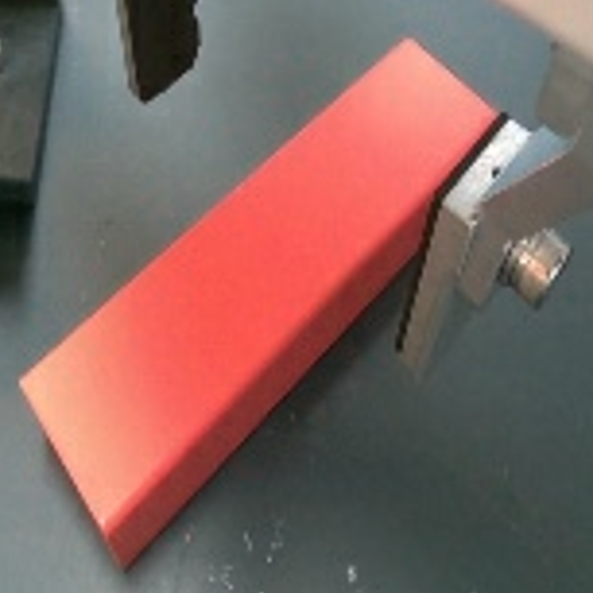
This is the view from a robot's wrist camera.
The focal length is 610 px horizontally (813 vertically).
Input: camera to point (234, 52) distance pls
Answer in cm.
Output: 24.0 cm
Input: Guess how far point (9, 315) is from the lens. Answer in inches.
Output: 7.2 in
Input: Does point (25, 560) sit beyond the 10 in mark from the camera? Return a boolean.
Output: false
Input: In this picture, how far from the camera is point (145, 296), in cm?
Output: 16.0 cm
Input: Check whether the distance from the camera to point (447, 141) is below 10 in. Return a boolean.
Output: true
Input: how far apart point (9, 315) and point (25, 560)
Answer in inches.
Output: 2.3 in
